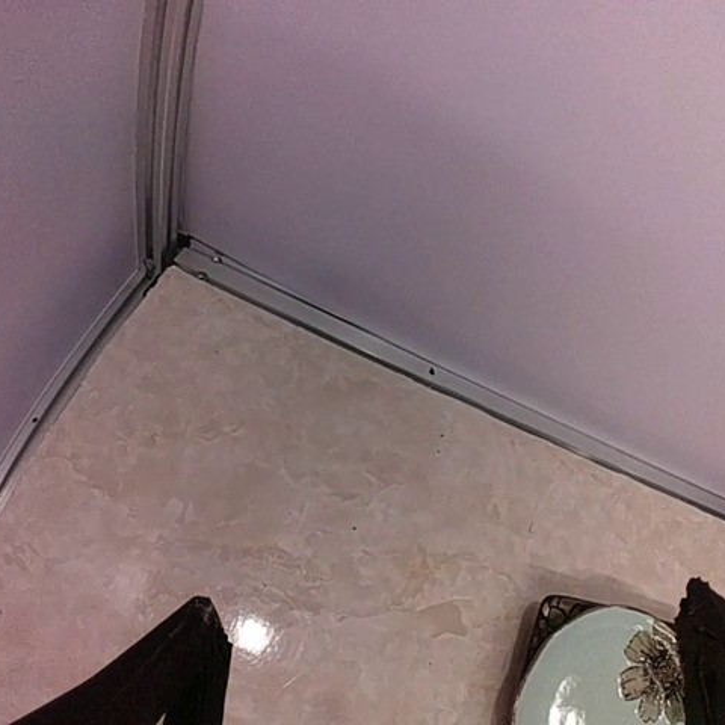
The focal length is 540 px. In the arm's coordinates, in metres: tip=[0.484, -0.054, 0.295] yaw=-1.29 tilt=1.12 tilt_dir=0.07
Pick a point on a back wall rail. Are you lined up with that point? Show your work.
Back wall rail: pixel (487, 401)
Where the gripper would land if lowered straight down: (279, 670)
Error right in the picture ≈ 0.170 m
Error up in the picture ≈ 0.254 m
Picture right, in the arm's axes = (cos(yaw), sin(yaw)) = (cos(-1.29), sin(-1.29)) = (0.277, -0.961)
Picture up, in the arm's axes = (-sin(yaw), cos(yaw)) = (0.961, 0.277)
Move = error right · picture right + error up · picture up = 0.170 · (0.277, -0.961) + 0.254 · (0.961, 0.277) = (0.291, -0.093) m
Target = tip + move = (0.484, -0.054) + (0.291, -0.093) = (0.775, -0.147) m
Distance to move = √(0.291² + (-0.093)²) = 0.305 m
Lined up (within 0.02 m)? 0.305 ≥ 0.02, so no
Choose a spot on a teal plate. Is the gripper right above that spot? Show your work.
Teal plate: pixel (600, 681)
Where the gripper would land if lowered straight down: (279, 670)
Error right in the picture ≈ 0.248 m
Error up in the picture ≈ -0.011 m
Picture right, in the arm's axes = (cos(yaw), sin(yaw)) = (cos(-1.29), sin(-1.29)) = (0.277, -0.961)
Picture up, in the arm's axes = (-sin(yaw), cos(yaw)) = (0.961, 0.277)
Move = error right · picture right + error up · picture up = 0.248 · (0.277, -0.961) + (-0.011) · (0.961, 0.277) = (0.058, -0.241) m
Target = tip + move = (0.484, -0.054) + (0.058, -0.241) = (0.542, -0.295) m
Distance to move = √(0.058² + (-0.241)²) = 0.248 m
Lined up (within 0.02 m)? 0.248 ≥ 0.02, so no
